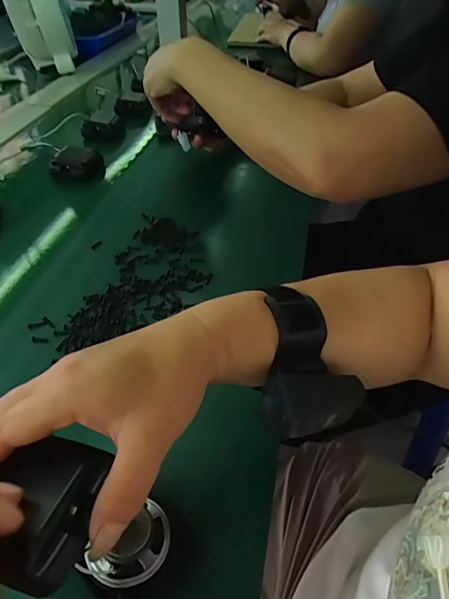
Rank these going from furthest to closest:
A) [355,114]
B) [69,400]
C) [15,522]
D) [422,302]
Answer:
[355,114] → [422,302] → [69,400] → [15,522]

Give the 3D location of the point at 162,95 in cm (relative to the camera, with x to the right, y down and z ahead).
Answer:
(-7.9, -25.9, 52.6)

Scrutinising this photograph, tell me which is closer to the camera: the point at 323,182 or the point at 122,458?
the point at 122,458

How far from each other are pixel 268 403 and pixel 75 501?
110 millimetres

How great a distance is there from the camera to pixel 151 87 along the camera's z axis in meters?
0.528

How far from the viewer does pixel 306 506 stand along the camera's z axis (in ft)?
1.596

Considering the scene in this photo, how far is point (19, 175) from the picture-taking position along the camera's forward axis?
80.6 centimetres

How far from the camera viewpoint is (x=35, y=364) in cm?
38.9

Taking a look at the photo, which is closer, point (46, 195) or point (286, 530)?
point (286, 530)

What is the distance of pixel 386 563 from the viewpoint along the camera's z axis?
277mm

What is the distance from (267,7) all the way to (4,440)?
147.3cm

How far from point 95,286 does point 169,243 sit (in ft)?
0.374

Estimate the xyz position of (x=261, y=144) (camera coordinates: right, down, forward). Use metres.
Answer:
(0.037, -0.155, 0.411)

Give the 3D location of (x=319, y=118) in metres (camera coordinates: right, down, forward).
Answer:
(0.086, -0.163, 0.373)

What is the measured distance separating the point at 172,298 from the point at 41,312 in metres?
0.136

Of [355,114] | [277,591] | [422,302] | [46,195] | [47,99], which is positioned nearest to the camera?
[422,302]

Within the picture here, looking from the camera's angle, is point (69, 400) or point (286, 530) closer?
point (69, 400)

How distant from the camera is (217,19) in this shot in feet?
6.893

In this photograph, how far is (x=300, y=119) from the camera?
0.383 metres

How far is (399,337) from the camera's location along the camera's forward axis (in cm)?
28.5

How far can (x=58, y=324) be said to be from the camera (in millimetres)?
423

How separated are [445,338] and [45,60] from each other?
1.133m

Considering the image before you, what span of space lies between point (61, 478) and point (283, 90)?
38.0 cm
